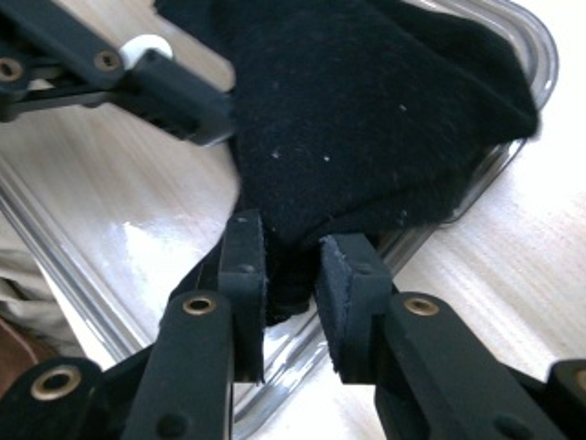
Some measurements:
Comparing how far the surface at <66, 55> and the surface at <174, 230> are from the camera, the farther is the surface at <174, 230>.
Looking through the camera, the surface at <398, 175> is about 0.090 m away.
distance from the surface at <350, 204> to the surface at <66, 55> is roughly 0.075 m
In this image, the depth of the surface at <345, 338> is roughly 0.076 m.
